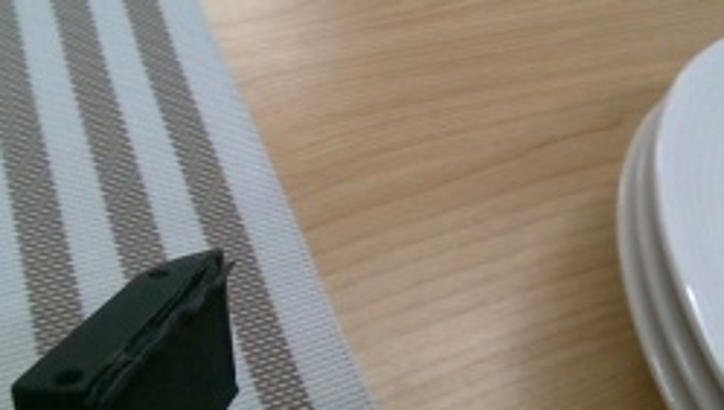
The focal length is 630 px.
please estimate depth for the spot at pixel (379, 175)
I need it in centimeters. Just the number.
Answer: 20.4
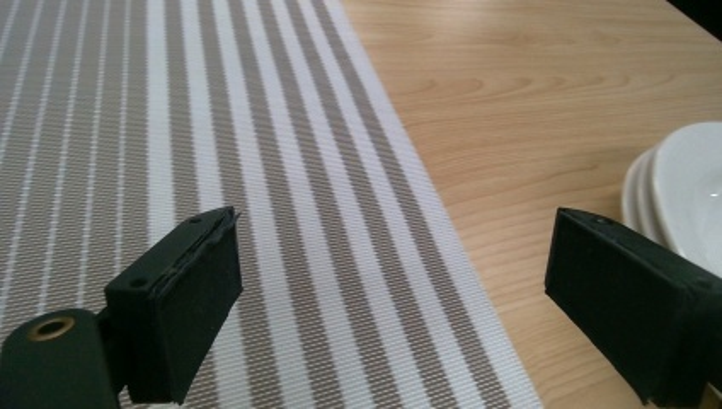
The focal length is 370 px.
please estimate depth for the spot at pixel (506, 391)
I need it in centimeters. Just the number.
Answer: 15.7
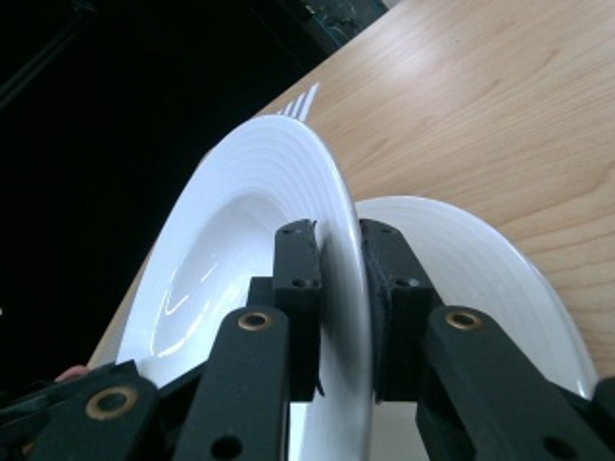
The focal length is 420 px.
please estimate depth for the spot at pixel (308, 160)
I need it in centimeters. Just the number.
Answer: 13.5
